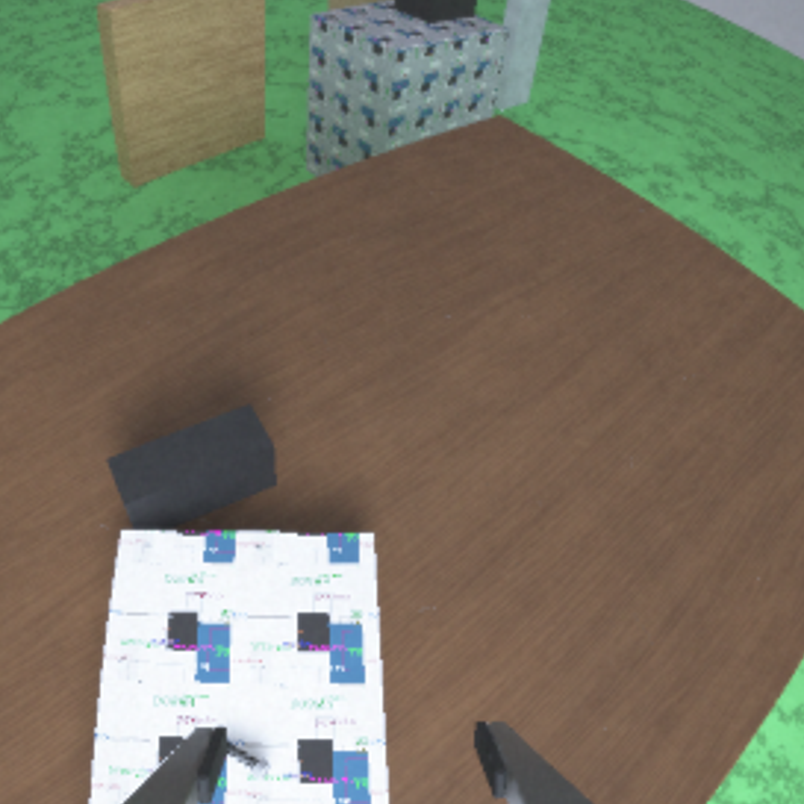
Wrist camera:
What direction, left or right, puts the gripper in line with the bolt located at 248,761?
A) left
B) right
A)
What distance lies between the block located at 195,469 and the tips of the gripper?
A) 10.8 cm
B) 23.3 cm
B)
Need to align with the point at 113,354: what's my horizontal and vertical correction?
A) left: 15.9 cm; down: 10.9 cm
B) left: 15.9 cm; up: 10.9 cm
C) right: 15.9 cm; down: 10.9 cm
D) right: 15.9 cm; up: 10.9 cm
B)
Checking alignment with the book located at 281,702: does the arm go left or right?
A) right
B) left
B)
